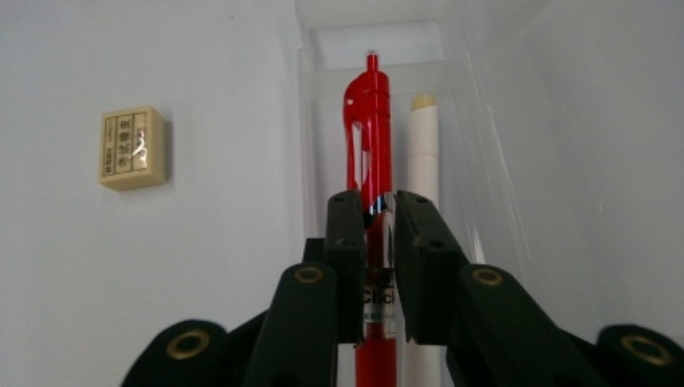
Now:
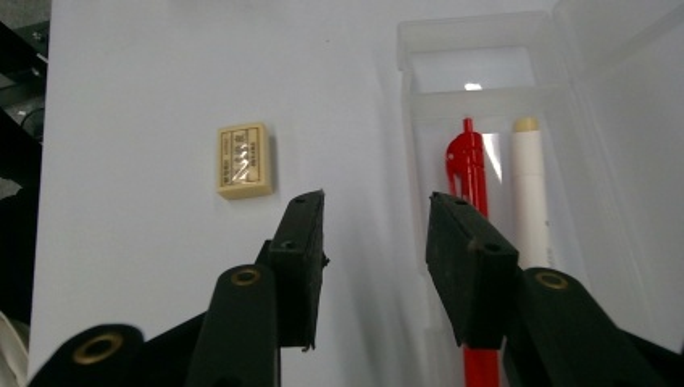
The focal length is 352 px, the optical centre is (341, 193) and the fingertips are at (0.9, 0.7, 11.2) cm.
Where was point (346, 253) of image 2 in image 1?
[242, 243]
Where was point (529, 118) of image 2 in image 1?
[427, 95]
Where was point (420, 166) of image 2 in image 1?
[319, 151]
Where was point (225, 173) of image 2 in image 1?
[107, 162]
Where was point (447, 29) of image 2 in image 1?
[354, 2]
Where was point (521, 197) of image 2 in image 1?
[414, 178]
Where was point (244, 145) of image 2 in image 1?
[130, 132]
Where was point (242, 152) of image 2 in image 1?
[127, 139]
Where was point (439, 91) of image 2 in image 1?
[345, 67]
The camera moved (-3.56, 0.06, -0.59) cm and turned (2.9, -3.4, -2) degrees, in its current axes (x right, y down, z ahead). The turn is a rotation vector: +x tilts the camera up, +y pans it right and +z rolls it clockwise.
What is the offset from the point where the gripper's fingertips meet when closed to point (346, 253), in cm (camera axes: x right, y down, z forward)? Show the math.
In image 1: (242, 243)
Lens distortion: small
Corrected for the turn = (242, 243) rotated by (-2.9, 3.4, 2) degrees = (262, 257)
Disparity in x = 262 − 346 = -84 px
Pixels from centre = 262 − 341 = -79 px
Depth = (focal length × move right − pixels from centre × move ahead) / disparity = (352 × (-3.56) − (-79) × (-0.59)) / (-84) = (-1253.12 − 46.61) / (-84) = -1299.73 / (-84) = 15.5 cm
Right of the camera = (x − centre x) × depth / focal length = (346 − 341) × 15.5 / 352 = 0.2 cm
Down from the camera = (y − centre y) × depth / focal length = (253 − 193) × 15.5 / 352 = 2.6 cm
Offset = (right, down, depth) − fingertips = (0.2, 2.6, 15.5) − (0.9, 0.7, 11.2) = (-0.7, 1.9, 4.3) cm
Is that point where the fingertips would close? no
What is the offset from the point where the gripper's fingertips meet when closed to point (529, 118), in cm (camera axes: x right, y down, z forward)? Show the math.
In image 1: (427, 95)
Lens distortion: small
Corrected for the turn = (427, 95) rotated by (-2.9, 3.4, 2) degrees = (451, 116)
Disparity in x = 451 − 529 = -78 px
Pixels from centre = 451 − 341 = 110 px
Depth = (focal length × move right − pixels from centre × move ahead) / disparity = (352 × (-3.56) − 110 × (-0.59)) / (-78) = (-1253.12 − (-64.9)) / (-78) = -1188.22 / (-78) = 15.2 cm
Right of the camera = (x − centre x) × depth / focal length = (529 − 341) × 15.2 / 352 = 8.1 cm
Down from the camera = (y − centre y) × depth / focal length = (118 − 193) × 15.2 / 352 = -3.2 cm
Offset = (right, down, depth) − fingertips = (8.1, -3.2, 15.2) − (0.9, 0.7, 11.2) = (7.2, -3.9, 4.0) cm
Is that point where the fingertips would close? no
